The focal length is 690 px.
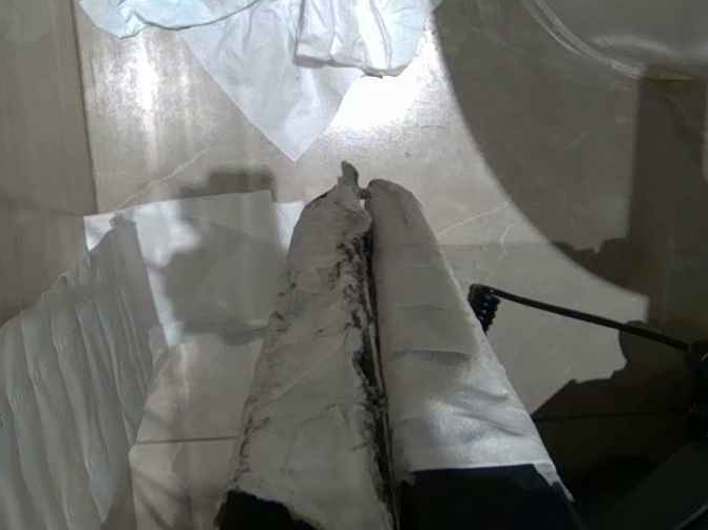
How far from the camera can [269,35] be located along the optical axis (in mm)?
562

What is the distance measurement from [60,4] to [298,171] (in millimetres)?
233

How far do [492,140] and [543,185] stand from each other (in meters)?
0.061

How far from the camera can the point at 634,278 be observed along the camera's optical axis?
2.075 ft

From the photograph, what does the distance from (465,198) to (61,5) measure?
1.213ft

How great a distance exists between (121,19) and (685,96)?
1.576 ft

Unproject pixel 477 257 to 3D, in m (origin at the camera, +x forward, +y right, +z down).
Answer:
(0.620, 0.108, -0.007)

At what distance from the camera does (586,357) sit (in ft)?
2.117

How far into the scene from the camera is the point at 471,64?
58.8 cm

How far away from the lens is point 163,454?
0.646m

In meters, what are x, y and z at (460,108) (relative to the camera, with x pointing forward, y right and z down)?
(0.594, 0.090, -0.135)

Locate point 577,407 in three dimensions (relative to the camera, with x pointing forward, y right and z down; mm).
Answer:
(655, 205, 131)

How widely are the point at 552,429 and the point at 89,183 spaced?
1.557 ft

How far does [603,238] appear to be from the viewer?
62.4 centimetres

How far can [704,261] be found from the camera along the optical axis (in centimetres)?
63.3

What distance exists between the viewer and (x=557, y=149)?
1.989 ft

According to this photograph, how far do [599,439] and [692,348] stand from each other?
17.6 centimetres

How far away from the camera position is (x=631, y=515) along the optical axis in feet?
1.493
